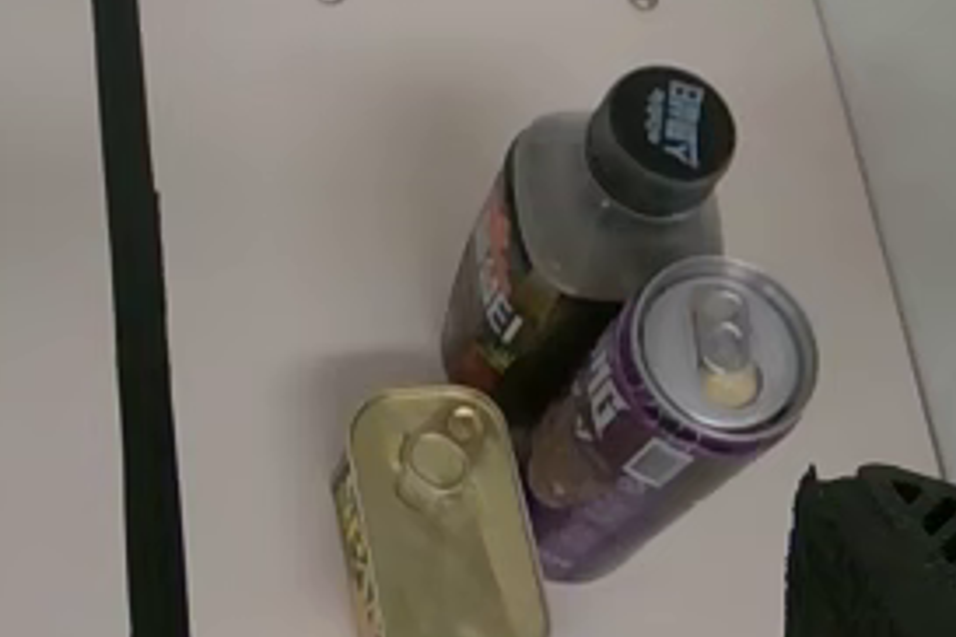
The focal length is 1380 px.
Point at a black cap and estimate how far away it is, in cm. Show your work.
Pixel: (656, 145)
Opposite edges: (619, 202), (699, 82)
Size in the image = sqrt((699 - 619)^2 + (202 - 82)^2) = 144 px
Physical size ≈ 4.2 cm
Depth = focal length * physical size / size in the image = 1380 * 4.2 / 144 = 40.2 cm
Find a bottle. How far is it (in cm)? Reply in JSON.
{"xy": [604, 197], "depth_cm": 39.6}
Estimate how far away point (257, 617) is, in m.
0.475
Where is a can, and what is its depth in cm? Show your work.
Pixel: (695, 386)
Opposite edges: (598, 343), (709, 488)
Size in the image = sqrt((709 - 598)^2 + (488 - 343)^2) = 183 px
Physical size ≈ 5.2 cm
Depth = focal length * physical size / size in the image = 1380 * 5.2 / 183 = 39.2 cm
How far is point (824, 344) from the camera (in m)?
0.561
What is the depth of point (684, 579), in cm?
51.2
